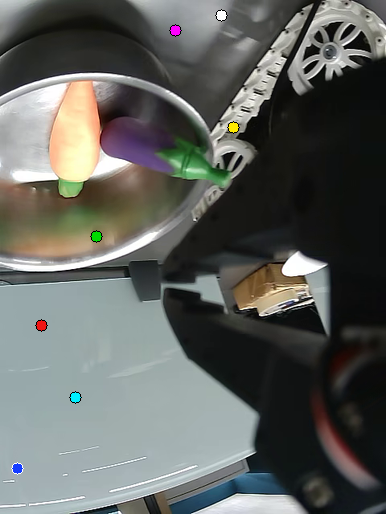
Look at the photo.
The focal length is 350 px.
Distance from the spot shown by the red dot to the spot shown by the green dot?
A string stretched from the spot shown by the green dot to the spot shown by the red dot would measure 24.9 centimeters.
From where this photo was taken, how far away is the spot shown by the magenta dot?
The camera is separated from the spot shown by the magenta dot by 22.6 centimeters.
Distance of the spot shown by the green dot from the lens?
Looking through the camera, the spot shown by the green dot is about 33.4 centimeters away.
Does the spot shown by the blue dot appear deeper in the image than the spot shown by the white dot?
yes
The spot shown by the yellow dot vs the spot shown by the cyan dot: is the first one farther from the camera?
no
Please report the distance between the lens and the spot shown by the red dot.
The photo places the spot shown by the red dot at a depth of 49.7 centimeters.
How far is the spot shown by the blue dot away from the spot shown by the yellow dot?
The segment joining the spot shown by the blue dot and the spot shown by the yellow dot has a length of 54.2 centimeters.
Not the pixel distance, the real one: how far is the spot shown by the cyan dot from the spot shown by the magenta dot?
As the crow flies, the spot shown by the cyan dot to the spot shown by the magenta dot is 49.7 centimeters.
